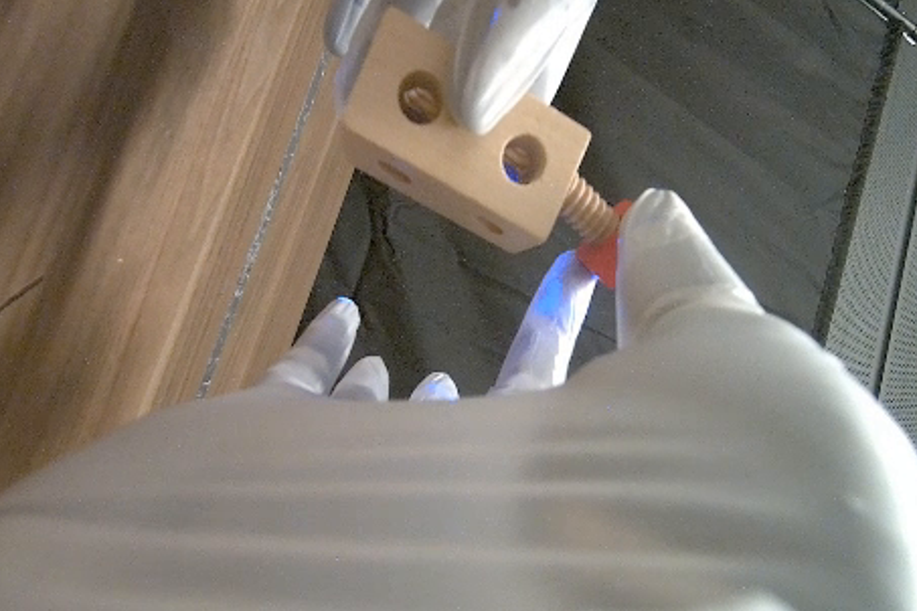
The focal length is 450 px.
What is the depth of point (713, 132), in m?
0.744
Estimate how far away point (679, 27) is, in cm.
74.1
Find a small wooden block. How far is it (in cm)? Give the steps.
Position in the image: (444, 164)
Endpoints: (358, 78), (564, 194)
Apparent span = √((564 - 358)² + (194 - 78)²) = 236 px
Physical span ≈ 5.9 cm
Distance = focal length · physical span / apparent span = 450 · 5.9 / 236 = 11.2 cm
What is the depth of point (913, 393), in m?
1.241
